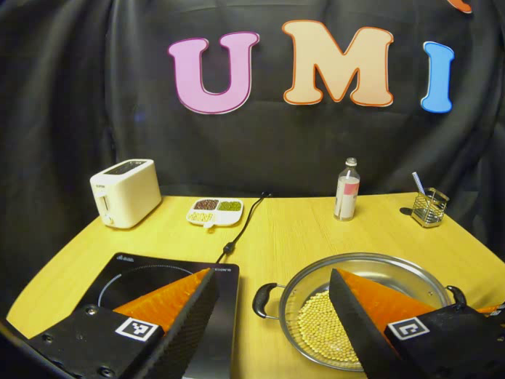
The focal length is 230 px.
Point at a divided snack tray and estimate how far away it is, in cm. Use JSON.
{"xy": [215, 212], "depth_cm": 63.5}
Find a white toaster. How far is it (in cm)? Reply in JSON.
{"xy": [125, 193], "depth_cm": 51.2}
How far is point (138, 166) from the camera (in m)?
0.599
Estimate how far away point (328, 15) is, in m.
0.528
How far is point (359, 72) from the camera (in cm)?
58.9
